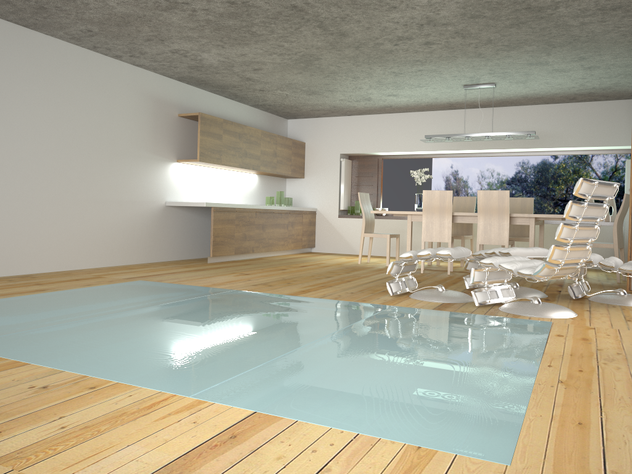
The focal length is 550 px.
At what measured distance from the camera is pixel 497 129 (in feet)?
28.2

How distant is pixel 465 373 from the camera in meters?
2.40

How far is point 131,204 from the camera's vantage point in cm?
675

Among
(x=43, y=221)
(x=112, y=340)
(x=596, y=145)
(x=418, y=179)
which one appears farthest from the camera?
(x=596, y=145)

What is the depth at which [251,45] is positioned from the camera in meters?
5.78

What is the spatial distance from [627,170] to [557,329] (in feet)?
16.6

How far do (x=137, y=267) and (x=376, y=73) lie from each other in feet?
12.2

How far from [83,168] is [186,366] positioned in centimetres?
439

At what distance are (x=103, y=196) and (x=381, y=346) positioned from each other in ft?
15.0

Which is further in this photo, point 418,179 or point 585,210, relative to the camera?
point 418,179

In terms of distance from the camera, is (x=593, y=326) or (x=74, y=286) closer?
(x=593, y=326)

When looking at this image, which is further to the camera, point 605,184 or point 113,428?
point 605,184

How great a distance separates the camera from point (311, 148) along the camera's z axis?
32.9 feet

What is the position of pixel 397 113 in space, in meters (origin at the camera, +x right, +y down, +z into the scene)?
(1.38, -1.83, 9.31)

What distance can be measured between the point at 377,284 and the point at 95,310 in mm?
2776

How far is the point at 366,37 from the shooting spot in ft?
17.8

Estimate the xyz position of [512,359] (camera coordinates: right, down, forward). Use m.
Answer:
(0.95, 0.67, 2.65)

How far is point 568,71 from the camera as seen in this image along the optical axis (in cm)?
644

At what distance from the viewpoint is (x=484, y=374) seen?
7.83 feet

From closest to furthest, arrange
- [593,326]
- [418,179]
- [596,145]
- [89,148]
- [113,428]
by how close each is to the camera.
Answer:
[113,428], [593,326], [89,148], [418,179], [596,145]

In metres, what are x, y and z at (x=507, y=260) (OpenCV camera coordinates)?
(1.48, 0.30, 4.21)

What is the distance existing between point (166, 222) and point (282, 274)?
6.85ft

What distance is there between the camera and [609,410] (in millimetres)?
1967
